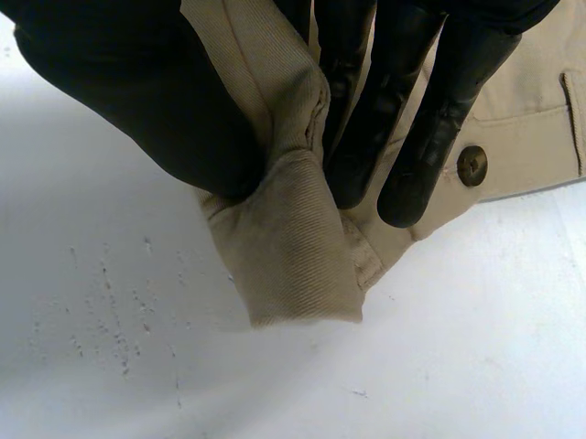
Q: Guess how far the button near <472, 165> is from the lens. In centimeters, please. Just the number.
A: 18.4
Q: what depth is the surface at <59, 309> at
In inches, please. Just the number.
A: 4.0
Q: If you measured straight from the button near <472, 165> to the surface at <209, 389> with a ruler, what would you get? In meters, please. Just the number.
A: 0.160
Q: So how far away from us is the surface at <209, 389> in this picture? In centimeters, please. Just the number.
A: 11.4
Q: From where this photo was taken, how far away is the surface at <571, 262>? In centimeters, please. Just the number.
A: 20.9
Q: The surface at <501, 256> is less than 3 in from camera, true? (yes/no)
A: No
